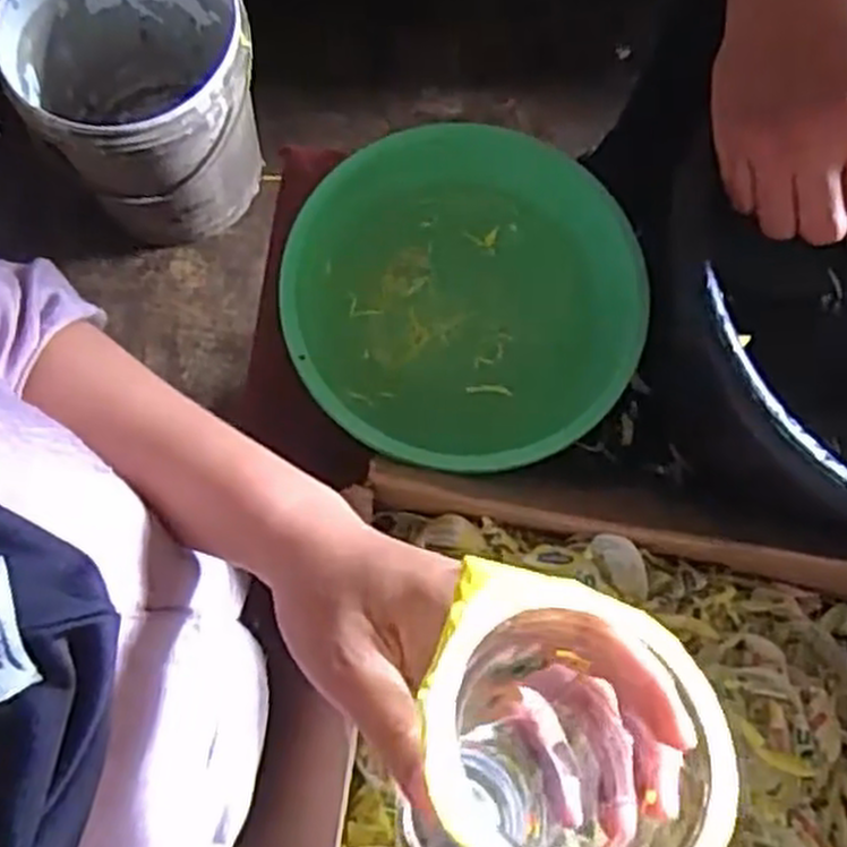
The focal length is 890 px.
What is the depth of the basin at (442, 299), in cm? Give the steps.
Endpoints: (278, 297), (650, 297)
True span ≈ 25.4 cm
Apparent span = 650 - 278 = 372 px
Depth = focal length · true span / apparent span = 890 · 25.4 / 372 = 60.8 cm
